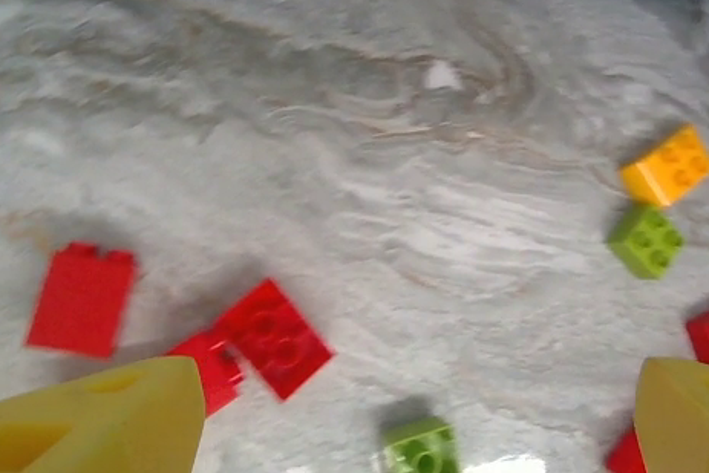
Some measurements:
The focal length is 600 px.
What is the full left/right, up/down, forward/back move of the jaws toward the small green brick, in inches?
Answer: 0.1 in to the right, 7.1 in down and 5.0 in forward, gripper frame.
